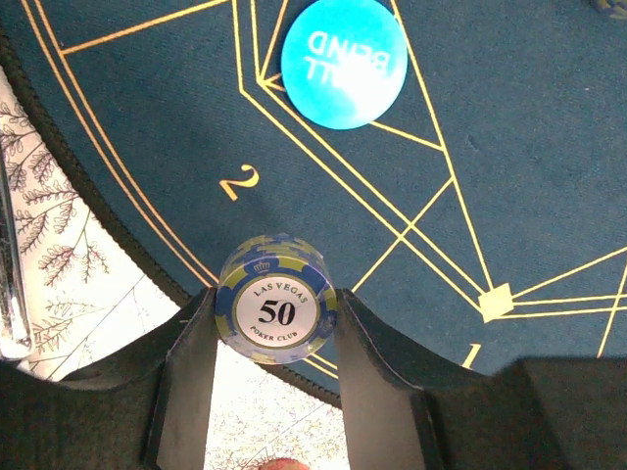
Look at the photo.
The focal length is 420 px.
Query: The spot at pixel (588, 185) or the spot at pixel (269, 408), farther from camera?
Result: spot at pixel (269, 408)
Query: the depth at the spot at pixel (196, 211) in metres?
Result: 0.186
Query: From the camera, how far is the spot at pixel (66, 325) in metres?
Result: 0.204
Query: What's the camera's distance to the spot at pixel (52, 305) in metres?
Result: 0.199
